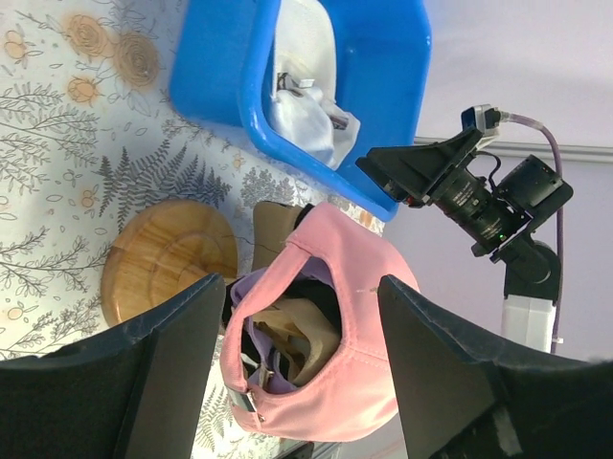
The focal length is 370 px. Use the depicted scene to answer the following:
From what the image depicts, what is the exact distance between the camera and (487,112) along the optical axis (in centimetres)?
46.5

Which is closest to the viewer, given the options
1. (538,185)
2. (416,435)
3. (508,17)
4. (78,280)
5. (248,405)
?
(416,435)

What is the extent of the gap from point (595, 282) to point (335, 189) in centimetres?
72.2

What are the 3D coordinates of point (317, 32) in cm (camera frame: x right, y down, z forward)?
(1.1, -26.3, 48.1)

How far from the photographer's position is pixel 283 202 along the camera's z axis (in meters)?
0.53

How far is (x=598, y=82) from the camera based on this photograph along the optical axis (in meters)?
0.61

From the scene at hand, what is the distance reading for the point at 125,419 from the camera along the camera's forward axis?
7.1 cm

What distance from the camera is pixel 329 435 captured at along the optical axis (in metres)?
0.24

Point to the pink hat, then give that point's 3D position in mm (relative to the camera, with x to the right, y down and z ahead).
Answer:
(383, 374), at (45, 85, 226)

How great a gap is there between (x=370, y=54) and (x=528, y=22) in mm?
226

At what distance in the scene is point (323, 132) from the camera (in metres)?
0.45

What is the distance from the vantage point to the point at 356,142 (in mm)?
597

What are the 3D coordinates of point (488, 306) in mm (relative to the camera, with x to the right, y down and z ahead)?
(420, 168, 868)

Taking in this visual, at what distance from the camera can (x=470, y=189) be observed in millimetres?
452

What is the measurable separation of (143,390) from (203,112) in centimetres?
28.2

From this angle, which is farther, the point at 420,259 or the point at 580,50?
the point at 420,259

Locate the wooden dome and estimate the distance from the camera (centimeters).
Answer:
(168, 259), 34.0 centimeters

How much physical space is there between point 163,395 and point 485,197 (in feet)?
1.49

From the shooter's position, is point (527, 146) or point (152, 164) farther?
point (527, 146)
